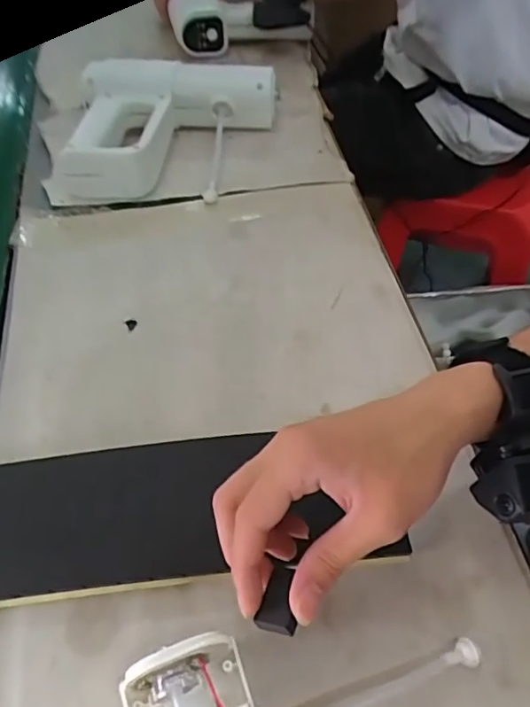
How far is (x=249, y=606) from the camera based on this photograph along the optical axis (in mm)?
271

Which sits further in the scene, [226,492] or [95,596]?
[95,596]

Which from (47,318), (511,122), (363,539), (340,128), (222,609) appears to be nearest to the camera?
(363,539)

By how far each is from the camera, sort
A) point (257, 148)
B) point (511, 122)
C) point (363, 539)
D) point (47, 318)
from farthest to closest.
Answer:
point (511, 122) → point (257, 148) → point (47, 318) → point (363, 539)

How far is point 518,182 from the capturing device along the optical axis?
3.184 feet

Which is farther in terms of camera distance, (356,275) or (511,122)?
(511,122)

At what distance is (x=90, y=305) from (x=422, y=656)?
0.359 m

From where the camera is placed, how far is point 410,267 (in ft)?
3.568

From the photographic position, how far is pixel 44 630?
1.074ft

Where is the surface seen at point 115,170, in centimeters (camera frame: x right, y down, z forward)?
(-14.1, -17.3, 52.9)

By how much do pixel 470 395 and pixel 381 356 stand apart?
0.159m

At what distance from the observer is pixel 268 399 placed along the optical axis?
0.426m

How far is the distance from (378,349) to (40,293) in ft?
0.971

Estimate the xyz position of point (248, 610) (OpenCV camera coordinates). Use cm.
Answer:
(-0.8, 12.5, 27.1)

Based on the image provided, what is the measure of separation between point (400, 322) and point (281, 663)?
276mm

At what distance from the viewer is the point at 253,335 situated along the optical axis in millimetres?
460

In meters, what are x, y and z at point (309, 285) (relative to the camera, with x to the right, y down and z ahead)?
(0.039, -0.059, 0.484)

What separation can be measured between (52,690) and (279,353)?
0.266 m

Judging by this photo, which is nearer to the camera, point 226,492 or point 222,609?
point 226,492

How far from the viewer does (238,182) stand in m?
0.570

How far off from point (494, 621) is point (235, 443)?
7.55 inches

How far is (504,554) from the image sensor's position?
13.50 inches

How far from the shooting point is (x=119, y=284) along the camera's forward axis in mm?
492
